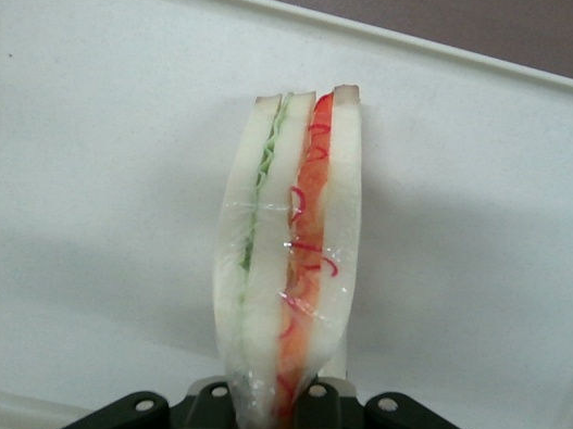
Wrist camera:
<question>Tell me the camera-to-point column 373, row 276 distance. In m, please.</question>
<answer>I'd estimate 0.229 m.</answer>
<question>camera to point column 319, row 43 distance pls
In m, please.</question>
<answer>About 0.203 m from the camera.</answer>
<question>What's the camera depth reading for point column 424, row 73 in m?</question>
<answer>I'd say 0.202 m.</answer>
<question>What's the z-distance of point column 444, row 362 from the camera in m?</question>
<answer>It's 0.238 m away.</answer>
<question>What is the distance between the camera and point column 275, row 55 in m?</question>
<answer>Somewhere near 0.206 m.</answer>
